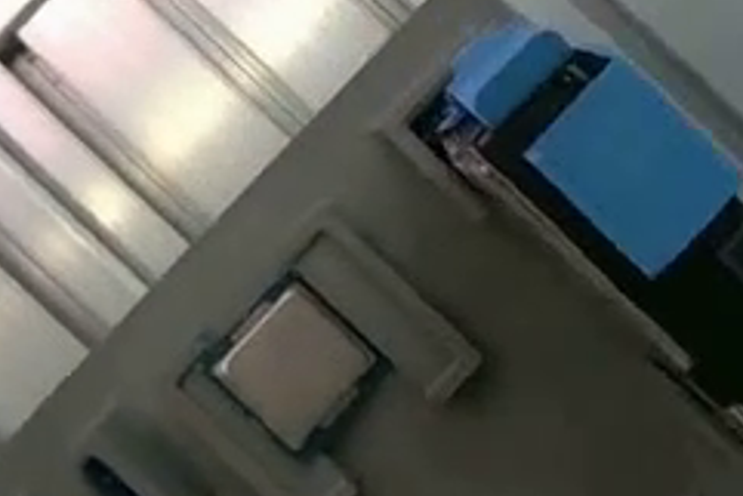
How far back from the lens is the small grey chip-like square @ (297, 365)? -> 12.5 inches
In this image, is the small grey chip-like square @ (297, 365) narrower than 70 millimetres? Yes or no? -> yes
